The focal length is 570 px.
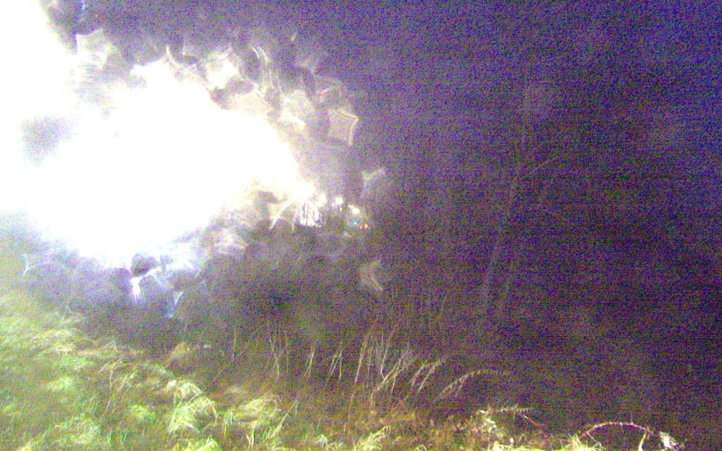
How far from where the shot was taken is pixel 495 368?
2166 centimetres

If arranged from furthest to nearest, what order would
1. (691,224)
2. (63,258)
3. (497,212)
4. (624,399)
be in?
(691,224), (497,212), (624,399), (63,258)

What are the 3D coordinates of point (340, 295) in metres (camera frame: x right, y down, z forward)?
(-1.21, 3.93, 33.05)

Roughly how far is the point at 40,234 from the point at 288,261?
16.4 meters

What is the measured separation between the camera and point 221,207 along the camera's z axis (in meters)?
29.8

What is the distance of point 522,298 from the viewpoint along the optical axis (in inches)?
1165

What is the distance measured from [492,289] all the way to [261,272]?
12039 mm

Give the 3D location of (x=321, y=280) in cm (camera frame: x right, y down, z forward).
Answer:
(-239, 316, 3401)

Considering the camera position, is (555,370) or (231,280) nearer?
(555,370)

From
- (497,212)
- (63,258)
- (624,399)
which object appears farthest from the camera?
(497,212)

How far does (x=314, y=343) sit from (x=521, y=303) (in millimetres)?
12050

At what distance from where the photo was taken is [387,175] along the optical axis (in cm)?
7996

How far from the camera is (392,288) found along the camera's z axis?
25827mm

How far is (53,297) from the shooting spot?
1277 cm

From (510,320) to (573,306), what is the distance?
6041 mm

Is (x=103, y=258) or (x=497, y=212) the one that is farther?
(x=497, y=212)

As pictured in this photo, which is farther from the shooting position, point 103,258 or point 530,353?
point 530,353

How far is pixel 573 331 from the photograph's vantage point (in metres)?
26.0

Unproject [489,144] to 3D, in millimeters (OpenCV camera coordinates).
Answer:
(8430, -5143, 37860)

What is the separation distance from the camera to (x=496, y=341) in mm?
25305

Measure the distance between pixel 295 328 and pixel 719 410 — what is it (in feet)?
56.5

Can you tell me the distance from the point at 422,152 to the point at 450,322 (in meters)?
51.6

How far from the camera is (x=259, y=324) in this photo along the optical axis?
84.0 ft
